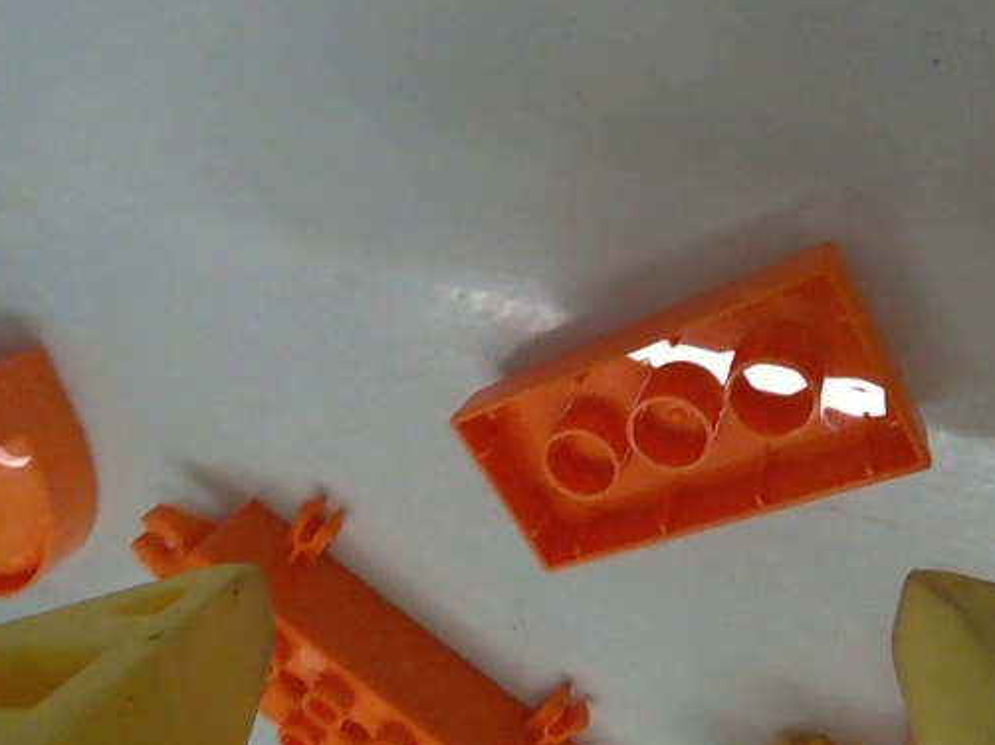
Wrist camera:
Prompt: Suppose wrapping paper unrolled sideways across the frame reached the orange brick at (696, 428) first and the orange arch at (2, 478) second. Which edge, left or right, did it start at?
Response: right

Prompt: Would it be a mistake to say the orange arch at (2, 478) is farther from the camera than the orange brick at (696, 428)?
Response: no

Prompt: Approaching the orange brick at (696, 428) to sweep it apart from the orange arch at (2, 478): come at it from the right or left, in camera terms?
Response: left

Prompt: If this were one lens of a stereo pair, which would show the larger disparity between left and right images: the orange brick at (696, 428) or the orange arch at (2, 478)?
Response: the orange brick

